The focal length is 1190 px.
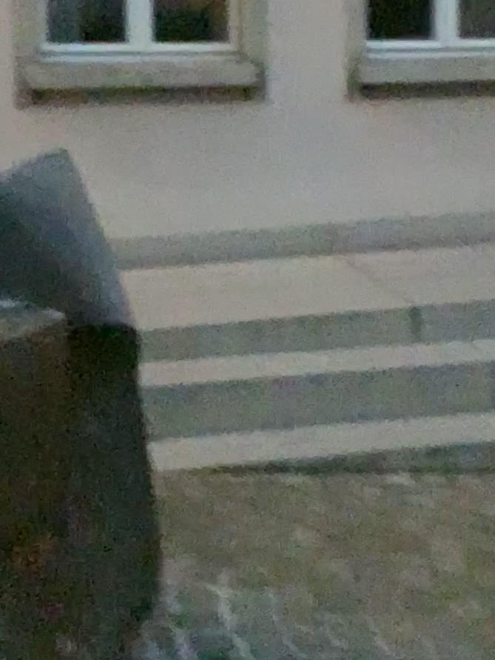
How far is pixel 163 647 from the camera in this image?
2571 mm

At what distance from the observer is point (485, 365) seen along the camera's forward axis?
13.6 feet

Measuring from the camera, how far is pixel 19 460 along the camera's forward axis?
1.98 m

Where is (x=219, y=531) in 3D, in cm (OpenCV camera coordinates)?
(-7, 51, 315)

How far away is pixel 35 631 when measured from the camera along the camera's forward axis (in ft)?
7.19

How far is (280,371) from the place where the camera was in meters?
3.95

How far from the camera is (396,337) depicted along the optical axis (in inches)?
166

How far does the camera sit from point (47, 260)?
2084mm

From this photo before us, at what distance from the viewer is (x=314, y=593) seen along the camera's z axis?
287 centimetres

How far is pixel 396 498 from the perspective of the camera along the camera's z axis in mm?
3433
